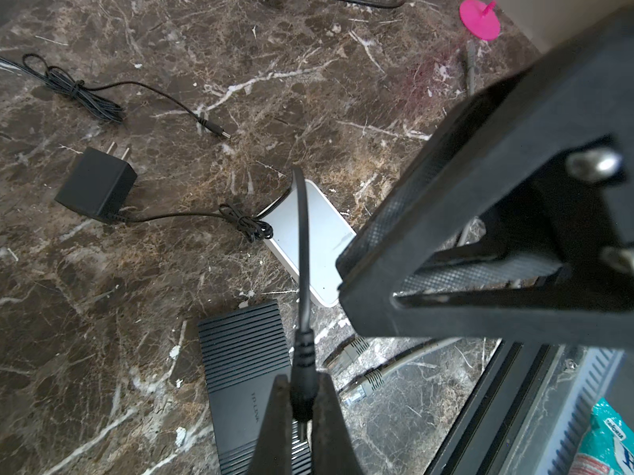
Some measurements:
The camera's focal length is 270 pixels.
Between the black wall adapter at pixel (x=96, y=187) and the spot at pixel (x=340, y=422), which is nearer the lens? The spot at pixel (x=340, y=422)
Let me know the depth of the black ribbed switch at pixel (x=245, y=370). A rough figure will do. 20 centimeters
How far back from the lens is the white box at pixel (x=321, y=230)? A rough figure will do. 25 centimeters
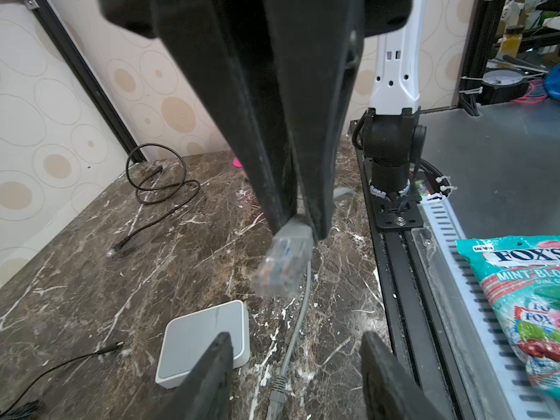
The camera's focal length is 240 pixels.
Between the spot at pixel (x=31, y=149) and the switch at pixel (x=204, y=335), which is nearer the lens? The switch at pixel (x=204, y=335)
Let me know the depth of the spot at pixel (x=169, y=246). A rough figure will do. 46 centimeters
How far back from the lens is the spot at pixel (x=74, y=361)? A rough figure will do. 34 centimeters
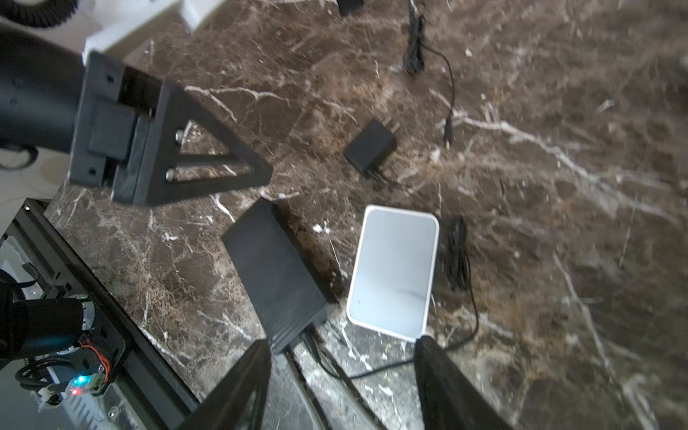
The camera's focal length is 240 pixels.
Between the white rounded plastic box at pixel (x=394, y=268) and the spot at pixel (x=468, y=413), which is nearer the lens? The spot at pixel (x=468, y=413)
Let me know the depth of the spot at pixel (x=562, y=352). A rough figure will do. 19 centimeters
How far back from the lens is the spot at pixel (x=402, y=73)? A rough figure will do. 29 centimeters
